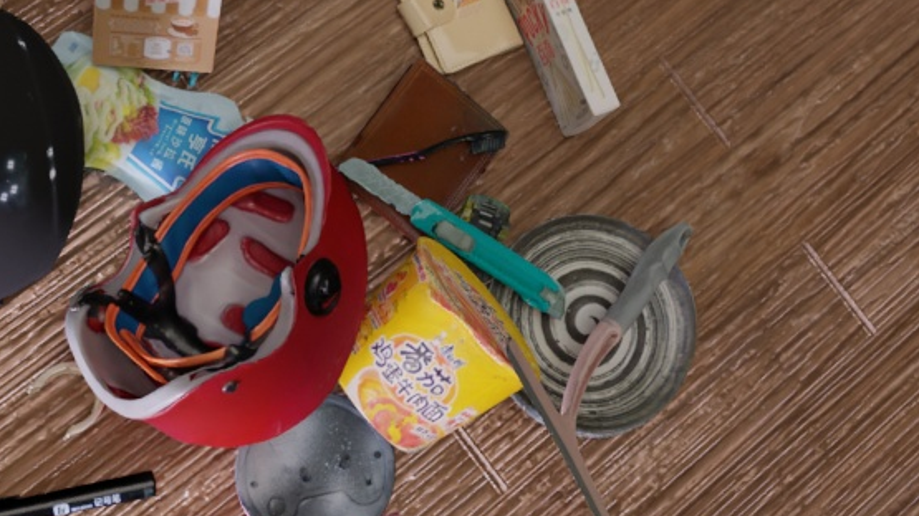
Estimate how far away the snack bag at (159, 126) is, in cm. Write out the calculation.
Edges: (53, 42), (240, 126)
Actual size ≈ 15.8 cm
Size in pixels = sqrt((240 - 53)^2 + (126 - 42)^2) = 205 px
Focal length ≈ 1520 px
Depth = focal length * actual size / size in pixels = 1520 * 15.8 / 205 = 117.2 cm
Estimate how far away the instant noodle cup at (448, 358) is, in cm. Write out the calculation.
Edges: (490, 293), (364, 418)
Actual size ≈ 13.2 cm
Size in pixels = sqrt((490 - 364)^2 + (418 - 293)^2) = 177 px
Depth = focal length * actual size / size in pixels = 1520 * 13.2 / 177 = 113.4 cm
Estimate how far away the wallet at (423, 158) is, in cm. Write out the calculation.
Edges: (467, 93), (376, 213)
Actual size ≈ 12.1 cm
Size in pixels = sqrt((467 - 376)^2 + (213 - 93)^2) = 151 px
Depth = focal length * actual size / size in pixels = 1520 * 12.1 / 151 = 121.8 cm
